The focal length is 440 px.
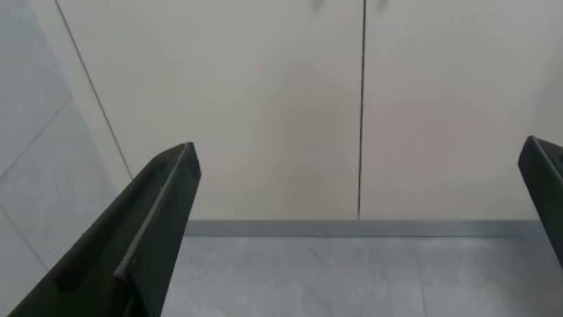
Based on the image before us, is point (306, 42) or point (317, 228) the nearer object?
point (306, 42)

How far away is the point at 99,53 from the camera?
2.210 feet

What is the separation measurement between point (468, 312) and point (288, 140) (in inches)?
18.97

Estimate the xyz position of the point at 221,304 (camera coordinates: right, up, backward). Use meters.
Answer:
(-0.122, -0.296, -0.908)

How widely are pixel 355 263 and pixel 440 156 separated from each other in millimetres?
332

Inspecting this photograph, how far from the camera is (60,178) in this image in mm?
700

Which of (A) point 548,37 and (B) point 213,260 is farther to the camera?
(B) point 213,260

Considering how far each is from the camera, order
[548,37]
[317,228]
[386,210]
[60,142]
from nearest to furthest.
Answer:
[548,37], [60,142], [386,210], [317,228]

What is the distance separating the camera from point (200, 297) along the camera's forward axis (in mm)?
925

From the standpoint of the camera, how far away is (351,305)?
86.5 cm

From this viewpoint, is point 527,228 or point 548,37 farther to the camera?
point 527,228

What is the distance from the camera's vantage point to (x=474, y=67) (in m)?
0.61

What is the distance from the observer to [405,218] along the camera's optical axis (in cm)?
84.5

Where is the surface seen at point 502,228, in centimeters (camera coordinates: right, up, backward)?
(48.0, -15.2, -91.8)

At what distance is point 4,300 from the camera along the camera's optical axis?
1.949 feet

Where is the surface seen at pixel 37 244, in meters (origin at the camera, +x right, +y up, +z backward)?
(-0.340, -0.121, -0.653)

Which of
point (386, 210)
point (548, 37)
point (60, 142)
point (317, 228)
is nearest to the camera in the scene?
point (548, 37)

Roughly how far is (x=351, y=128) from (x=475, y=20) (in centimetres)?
24.3

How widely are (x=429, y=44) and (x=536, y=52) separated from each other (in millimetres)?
150

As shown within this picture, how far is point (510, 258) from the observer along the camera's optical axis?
35.06 inches

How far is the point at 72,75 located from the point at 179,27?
0.20 metres

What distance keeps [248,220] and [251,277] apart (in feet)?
0.47

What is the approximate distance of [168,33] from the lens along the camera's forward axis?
0.64 metres
